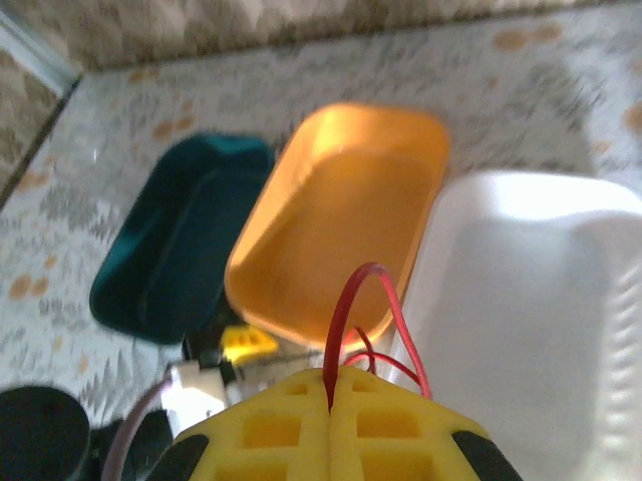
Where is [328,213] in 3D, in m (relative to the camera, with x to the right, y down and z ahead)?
(0.005, -0.029, 0.436)

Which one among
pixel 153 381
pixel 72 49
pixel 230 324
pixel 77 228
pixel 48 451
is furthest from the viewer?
pixel 72 49

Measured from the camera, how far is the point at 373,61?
0.527 metres

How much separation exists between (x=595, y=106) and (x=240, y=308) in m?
0.407

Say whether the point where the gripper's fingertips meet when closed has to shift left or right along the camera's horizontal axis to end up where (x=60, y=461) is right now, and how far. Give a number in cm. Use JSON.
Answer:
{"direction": "left", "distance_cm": 11.7}

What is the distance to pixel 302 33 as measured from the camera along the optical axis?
594 mm

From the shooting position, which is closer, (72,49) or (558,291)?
(558,291)

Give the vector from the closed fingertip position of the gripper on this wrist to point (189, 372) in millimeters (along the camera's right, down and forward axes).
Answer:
(-79, 41, 132)

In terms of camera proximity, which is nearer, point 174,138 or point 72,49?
point 174,138

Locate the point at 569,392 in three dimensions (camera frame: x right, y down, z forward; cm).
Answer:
(18.9, 11.7, 29.8)

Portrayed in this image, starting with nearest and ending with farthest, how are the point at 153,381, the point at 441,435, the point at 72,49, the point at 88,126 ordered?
the point at 441,435
the point at 153,381
the point at 88,126
the point at 72,49

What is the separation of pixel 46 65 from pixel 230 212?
59.7 cm

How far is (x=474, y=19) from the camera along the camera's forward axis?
0.511m

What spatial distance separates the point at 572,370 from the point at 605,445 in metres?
0.052

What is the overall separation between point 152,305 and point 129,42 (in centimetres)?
50.5

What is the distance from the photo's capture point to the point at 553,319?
0.321m

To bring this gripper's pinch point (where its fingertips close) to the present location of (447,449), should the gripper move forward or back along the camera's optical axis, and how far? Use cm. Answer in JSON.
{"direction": "back", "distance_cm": 3.5}

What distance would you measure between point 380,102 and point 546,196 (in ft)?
0.782

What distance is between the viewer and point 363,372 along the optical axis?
8.8 cm

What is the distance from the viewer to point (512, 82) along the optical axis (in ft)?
1.449

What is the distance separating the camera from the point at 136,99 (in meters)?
0.669

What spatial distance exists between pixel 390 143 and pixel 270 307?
219mm

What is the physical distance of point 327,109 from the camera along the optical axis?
42.0 cm

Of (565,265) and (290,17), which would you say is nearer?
(565,265)

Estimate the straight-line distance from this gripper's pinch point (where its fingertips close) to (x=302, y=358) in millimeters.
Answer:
295

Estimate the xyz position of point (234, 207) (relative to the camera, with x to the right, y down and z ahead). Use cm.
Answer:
(-11.0, -4.0, 48.2)

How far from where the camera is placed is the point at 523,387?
0.309 metres
